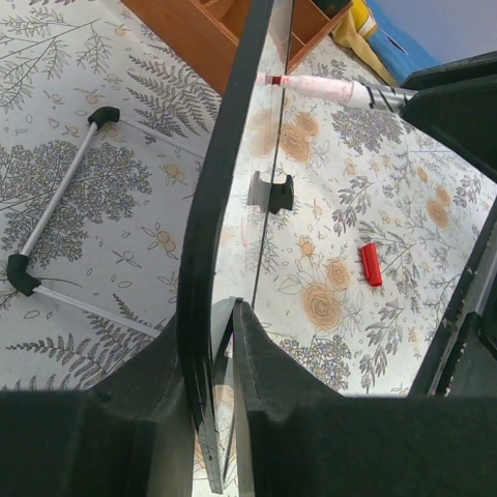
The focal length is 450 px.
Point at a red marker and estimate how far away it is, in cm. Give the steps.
Position in the image: (368, 251)
Endpoints: (367, 245), (374, 285)
Span in pixels = √((374 - 367)² + (285 - 245)²) = 41 px
Physical span ≈ 3.9 cm
Depth = focal length × physical span / span in pixels = 450 × 3.9 / 41 = 42.8 cm
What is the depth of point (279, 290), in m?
0.349
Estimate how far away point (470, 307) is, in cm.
48.6
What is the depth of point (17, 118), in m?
0.291
